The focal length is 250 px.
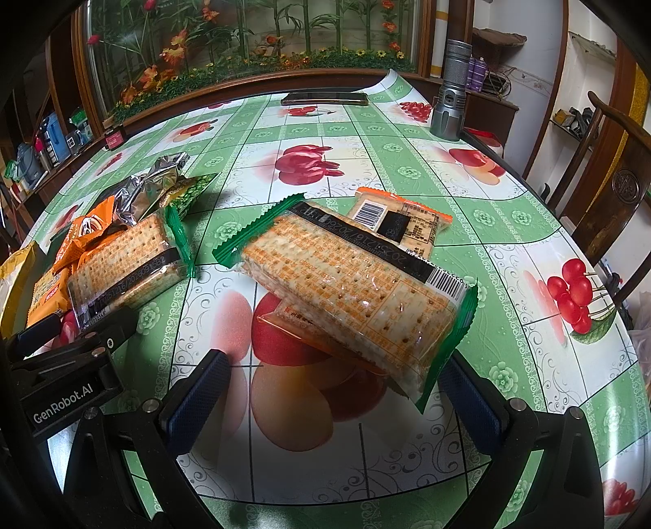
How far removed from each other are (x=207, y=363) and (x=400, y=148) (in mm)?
278

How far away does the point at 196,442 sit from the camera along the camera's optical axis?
8.6 cm

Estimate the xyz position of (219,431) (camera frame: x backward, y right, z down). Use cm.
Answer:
(-9.1, -5.2, 7.0)

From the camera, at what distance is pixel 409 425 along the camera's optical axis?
95 mm

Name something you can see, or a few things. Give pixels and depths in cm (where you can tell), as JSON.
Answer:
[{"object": "table", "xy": [366, 163], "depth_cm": 22.5}, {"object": "orange-edged packet", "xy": [309, 334], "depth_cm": 10.5}, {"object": "wooden chair", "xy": [610, 195]}, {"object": "phone", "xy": [325, 99], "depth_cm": 36.7}, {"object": "metal flashlight", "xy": [451, 90], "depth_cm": 22.8}]

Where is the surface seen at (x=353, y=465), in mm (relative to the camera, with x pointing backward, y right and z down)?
(-85, 9, 79)

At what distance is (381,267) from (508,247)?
137 millimetres

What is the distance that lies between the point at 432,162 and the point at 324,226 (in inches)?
7.76

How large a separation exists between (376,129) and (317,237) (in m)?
0.266

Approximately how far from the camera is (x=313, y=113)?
33.4cm

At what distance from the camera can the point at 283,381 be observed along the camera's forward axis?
10.8cm

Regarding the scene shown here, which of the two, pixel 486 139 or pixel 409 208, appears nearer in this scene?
pixel 409 208

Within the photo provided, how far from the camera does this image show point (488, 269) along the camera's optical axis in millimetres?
147

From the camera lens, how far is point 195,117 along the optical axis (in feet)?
1.305

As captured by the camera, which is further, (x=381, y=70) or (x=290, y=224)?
(x=381, y=70)

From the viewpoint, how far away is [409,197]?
0.191m

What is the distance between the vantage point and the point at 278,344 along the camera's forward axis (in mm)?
119

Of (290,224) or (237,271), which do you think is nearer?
(290,224)
